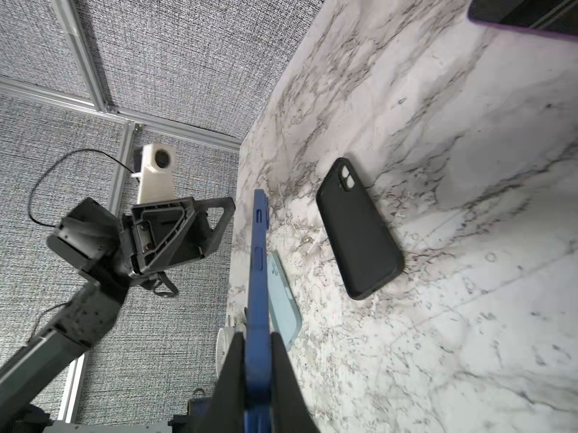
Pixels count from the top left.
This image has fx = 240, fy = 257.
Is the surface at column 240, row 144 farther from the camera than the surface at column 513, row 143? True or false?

True

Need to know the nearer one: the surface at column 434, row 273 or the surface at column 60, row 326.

surface at column 434, row 273

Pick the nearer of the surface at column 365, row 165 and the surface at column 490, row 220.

surface at column 490, row 220

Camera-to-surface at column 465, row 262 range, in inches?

7.4

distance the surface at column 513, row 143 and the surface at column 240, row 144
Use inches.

33.6

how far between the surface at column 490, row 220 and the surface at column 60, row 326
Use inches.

17.6

